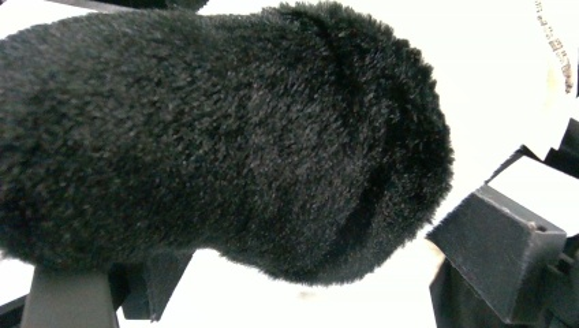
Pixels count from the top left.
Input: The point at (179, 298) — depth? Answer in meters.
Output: Approximately 0.204 meters.
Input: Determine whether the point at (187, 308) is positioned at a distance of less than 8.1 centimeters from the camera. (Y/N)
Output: N
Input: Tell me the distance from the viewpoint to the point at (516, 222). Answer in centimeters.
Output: Roughly 6.9 centimeters from the viewpoint.
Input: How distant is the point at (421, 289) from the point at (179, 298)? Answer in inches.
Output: It's about 7.3 inches.
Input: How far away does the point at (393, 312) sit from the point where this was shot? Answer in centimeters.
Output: I'd estimate 22.2 centimeters.
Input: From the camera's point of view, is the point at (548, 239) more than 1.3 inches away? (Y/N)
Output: Y
